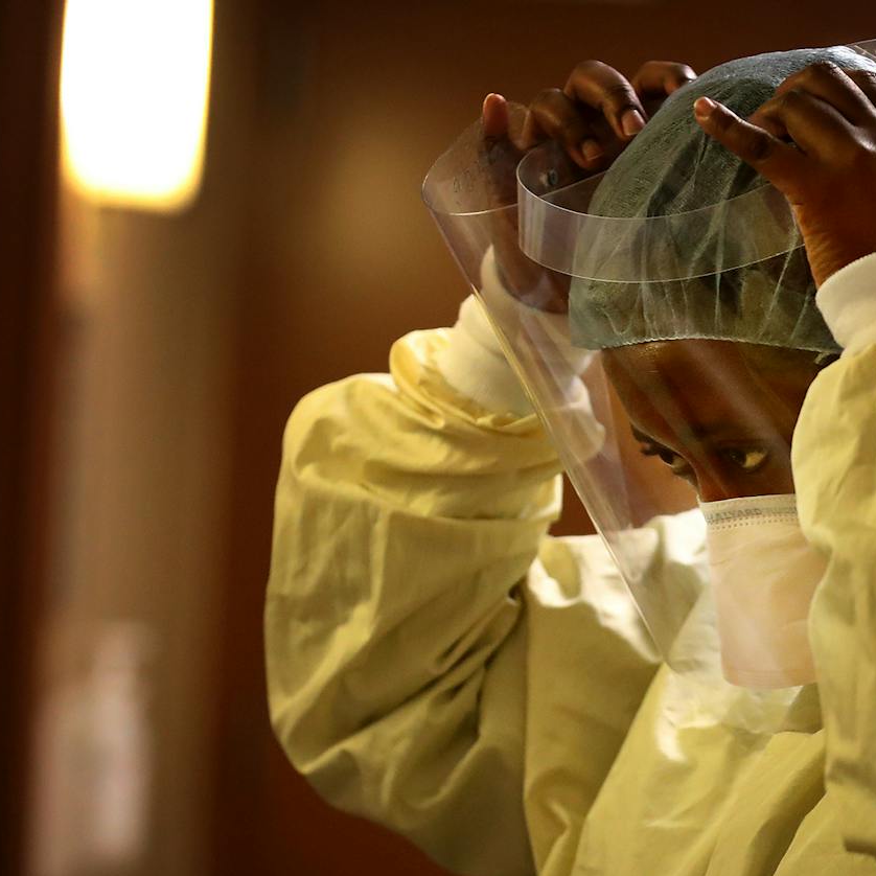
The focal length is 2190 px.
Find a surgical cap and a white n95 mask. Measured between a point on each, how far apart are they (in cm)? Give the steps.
Surgical cap: at (788, 276), depth ≈ 104.7 cm
White n95 mask: at (761, 590), depth ≈ 111.2 cm
Offset in the image plane ≈ 15.3 cm
Depth offset = 111.2 - 104.7 = 6.5 cm
Total distance = sqrt(offset in the image plane^2 + depth offset^2) = sqrt(15.3^2 + 6.5^2) = 16.6 cm
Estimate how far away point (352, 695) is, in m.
1.299
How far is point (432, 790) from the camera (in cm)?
130.5
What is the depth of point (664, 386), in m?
1.111
